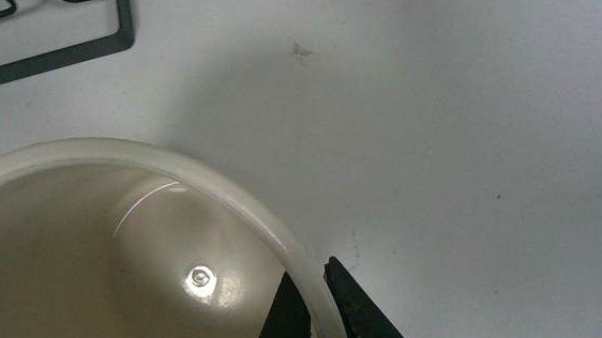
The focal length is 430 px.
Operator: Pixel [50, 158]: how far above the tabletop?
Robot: It's 11.9 cm up.
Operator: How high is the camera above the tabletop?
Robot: It's 18.4 cm up.
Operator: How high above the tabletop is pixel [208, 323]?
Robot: It's 2.7 cm up.
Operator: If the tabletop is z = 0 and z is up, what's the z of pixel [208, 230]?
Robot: It's 3.1 cm up.
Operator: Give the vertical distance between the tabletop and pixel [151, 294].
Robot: Its height is 3.2 cm.
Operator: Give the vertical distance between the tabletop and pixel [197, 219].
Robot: It's 3.2 cm up.
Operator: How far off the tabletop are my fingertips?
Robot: The drop is 8.1 cm.
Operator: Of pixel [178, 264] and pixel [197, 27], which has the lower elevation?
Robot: It's pixel [197, 27].
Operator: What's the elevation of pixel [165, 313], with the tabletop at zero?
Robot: Its height is 3.0 cm.
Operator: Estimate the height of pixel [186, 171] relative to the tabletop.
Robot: Its height is 11.6 cm.
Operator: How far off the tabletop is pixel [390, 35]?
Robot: It's 0.0 cm up.
